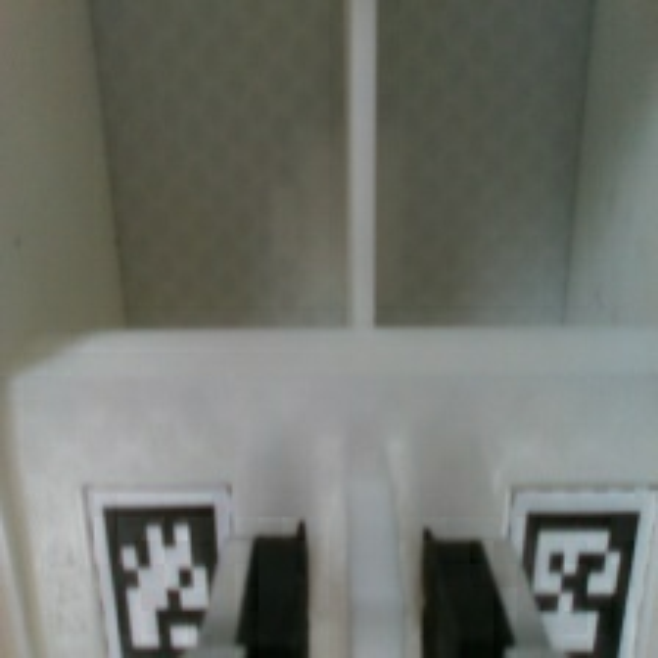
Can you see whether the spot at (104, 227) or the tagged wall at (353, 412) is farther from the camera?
the spot at (104, 227)

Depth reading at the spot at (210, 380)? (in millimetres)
about 71 millimeters

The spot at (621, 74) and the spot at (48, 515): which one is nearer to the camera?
the spot at (48, 515)

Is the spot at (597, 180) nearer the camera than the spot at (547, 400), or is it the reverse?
the spot at (547, 400)

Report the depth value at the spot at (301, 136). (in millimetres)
about 120 millimeters

